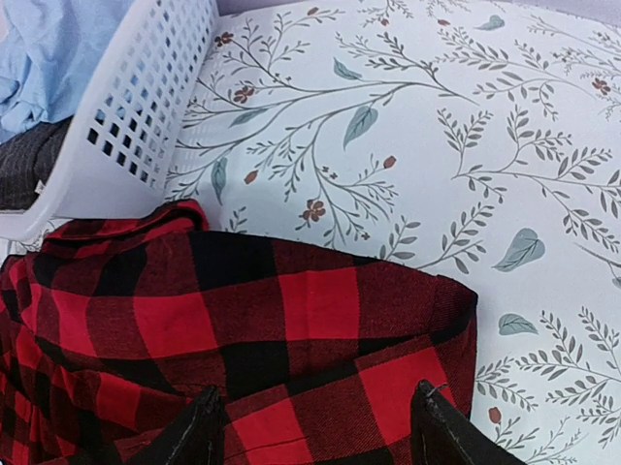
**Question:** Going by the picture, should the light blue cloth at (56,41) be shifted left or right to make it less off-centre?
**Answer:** right

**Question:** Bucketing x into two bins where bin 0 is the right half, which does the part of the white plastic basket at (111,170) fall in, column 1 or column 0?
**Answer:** column 1

